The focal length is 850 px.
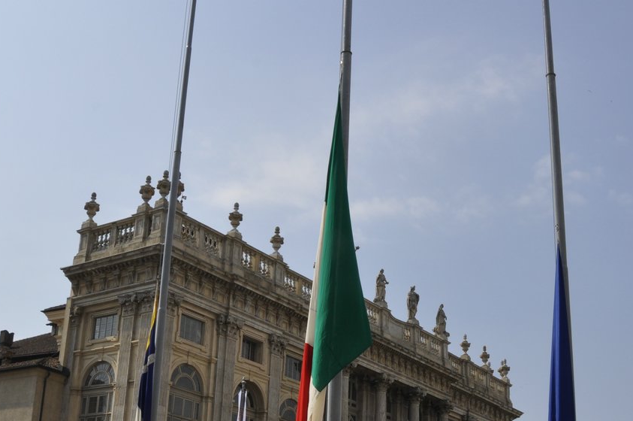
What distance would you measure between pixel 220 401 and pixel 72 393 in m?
5.92

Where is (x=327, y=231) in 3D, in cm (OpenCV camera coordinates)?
(14, 25, 1021)

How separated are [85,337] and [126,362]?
3157 mm

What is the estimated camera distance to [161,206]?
117 feet

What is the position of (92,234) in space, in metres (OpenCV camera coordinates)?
(-9.58, 1.06, 37.49)

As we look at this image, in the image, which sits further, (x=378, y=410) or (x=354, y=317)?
(x=378, y=410)

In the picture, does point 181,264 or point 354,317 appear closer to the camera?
point 354,317

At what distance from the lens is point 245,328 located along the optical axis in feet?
124

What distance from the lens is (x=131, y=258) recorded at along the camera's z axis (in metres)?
34.9

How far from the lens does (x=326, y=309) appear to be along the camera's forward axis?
984 cm

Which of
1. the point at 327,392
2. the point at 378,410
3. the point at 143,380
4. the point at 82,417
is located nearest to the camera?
the point at 327,392

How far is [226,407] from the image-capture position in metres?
35.7

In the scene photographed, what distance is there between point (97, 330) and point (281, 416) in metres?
9.23

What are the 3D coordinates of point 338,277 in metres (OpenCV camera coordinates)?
(0.26, 0.78, 9.91)

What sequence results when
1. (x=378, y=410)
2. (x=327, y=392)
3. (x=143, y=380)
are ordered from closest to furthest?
(x=327, y=392) → (x=143, y=380) → (x=378, y=410)

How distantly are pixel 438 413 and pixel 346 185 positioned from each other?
43.8m

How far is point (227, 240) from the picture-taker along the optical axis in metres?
38.1

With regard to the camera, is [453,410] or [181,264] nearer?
[181,264]

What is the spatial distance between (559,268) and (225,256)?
89.2ft

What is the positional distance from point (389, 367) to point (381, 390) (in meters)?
1.70

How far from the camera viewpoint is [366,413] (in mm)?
45242

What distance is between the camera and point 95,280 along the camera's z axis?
3648 cm

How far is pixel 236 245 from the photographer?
38181 mm
